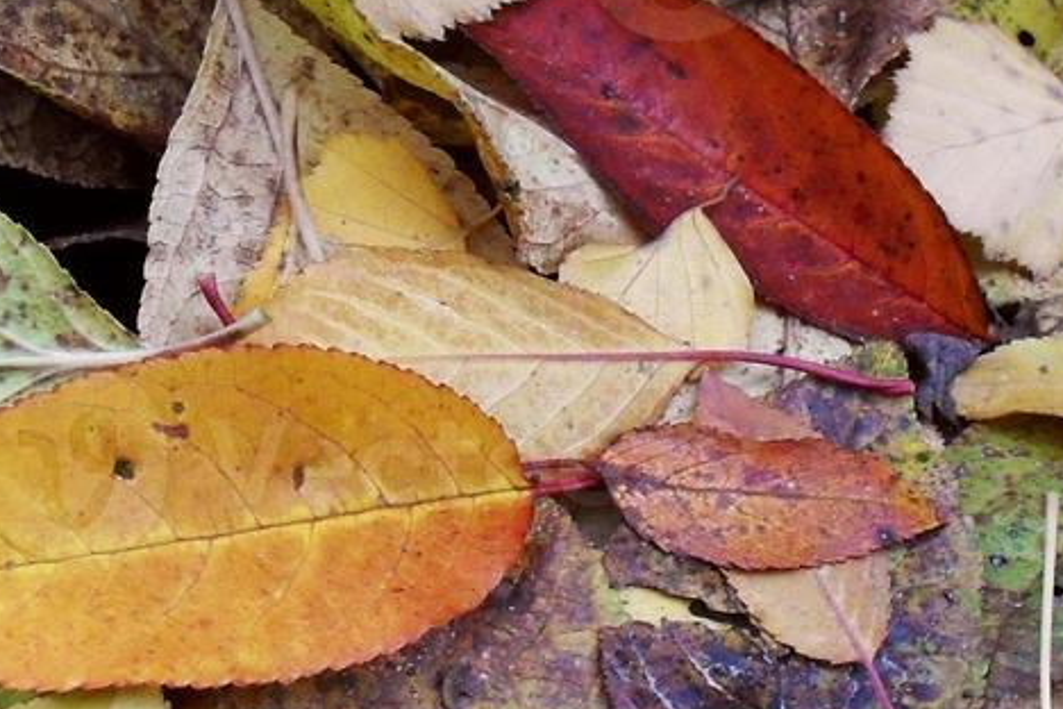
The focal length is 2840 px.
teleop here, will the red leaf at [739, 151] fit between the pads at 4.2 centimeters open?
yes
Camera-wise, the yellow leaf at [166, 530] or the red leaf at [739, 151], which is closer?
the yellow leaf
Checking: how far is the yellow leaf at [166, 530] from the red leaf at [739, 151] (cm)?
8.3 centimeters
